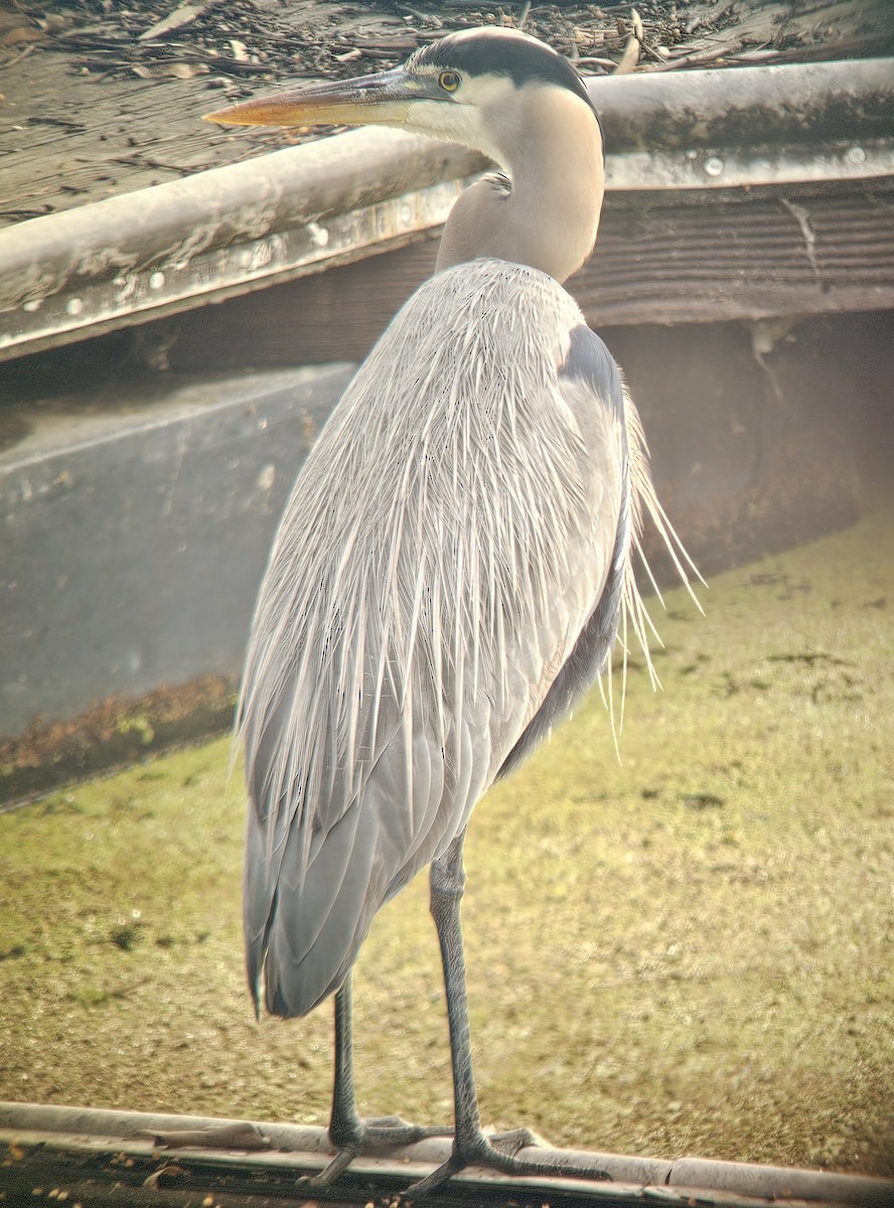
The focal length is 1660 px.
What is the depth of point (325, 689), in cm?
101.5
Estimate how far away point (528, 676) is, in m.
1.043
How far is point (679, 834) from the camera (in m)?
1.335
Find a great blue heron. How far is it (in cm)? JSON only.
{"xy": [437, 554], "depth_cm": 104.3}
